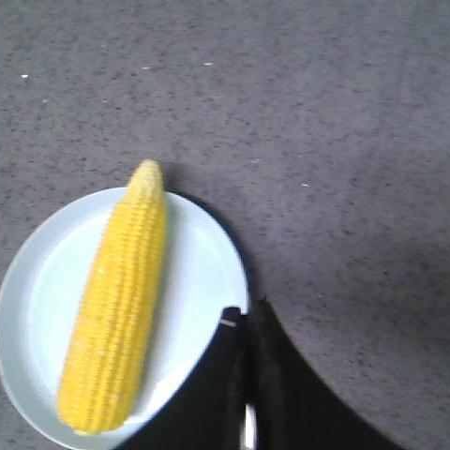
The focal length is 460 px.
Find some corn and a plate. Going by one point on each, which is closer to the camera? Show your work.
Corn: at (100, 377), depth ~ 29.2 cm
Plate: at (204, 277), depth ~ 33.7 cm
Depths: 29.2 < 33.7
Closer to the camera: corn
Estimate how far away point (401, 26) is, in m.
0.369
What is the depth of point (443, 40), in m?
0.362
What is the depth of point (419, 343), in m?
0.314
